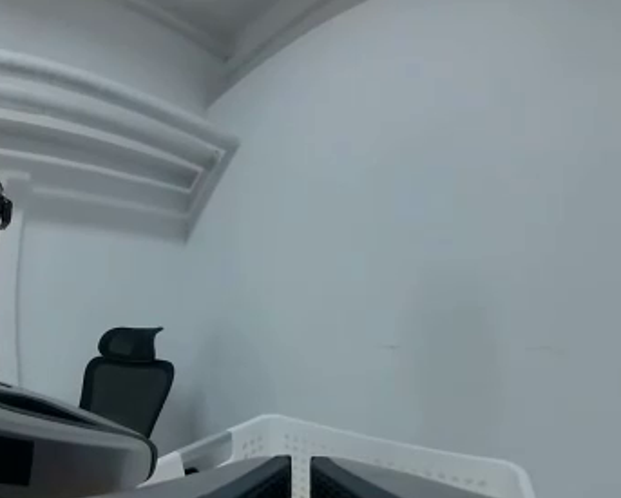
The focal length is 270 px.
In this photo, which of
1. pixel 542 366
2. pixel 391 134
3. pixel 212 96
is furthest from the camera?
pixel 212 96

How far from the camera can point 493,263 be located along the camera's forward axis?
64.6 centimetres

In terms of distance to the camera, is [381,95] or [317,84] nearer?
[381,95]

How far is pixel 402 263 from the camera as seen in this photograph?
2.603ft

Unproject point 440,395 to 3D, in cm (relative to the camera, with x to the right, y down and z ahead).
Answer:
(36.9, 39.0, 64.2)

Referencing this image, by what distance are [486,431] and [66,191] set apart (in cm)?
195.5

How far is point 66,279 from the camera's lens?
1068 mm

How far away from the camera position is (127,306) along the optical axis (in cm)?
126.2

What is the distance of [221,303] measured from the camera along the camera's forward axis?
1.279 meters

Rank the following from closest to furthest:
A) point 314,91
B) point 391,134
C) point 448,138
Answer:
point 448,138 < point 391,134 < point 314,91

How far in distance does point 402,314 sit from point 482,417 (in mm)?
365

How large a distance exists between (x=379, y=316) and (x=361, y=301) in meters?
0.077

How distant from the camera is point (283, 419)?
0.348 meters

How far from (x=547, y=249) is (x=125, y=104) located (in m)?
1.528

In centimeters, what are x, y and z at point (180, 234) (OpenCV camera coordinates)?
(-76.3, -10.8, 155.3)

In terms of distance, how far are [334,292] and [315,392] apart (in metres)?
0.367

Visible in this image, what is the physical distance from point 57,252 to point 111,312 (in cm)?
40.2

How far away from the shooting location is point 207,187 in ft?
4.966

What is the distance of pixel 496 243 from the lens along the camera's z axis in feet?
2.131

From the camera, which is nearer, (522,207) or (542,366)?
(542,366)

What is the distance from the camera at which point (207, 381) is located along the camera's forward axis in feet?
4.196

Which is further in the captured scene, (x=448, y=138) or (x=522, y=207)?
(x=448, y=138)

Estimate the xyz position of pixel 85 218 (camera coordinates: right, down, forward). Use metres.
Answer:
(-1.122, -0.212, 1.189)
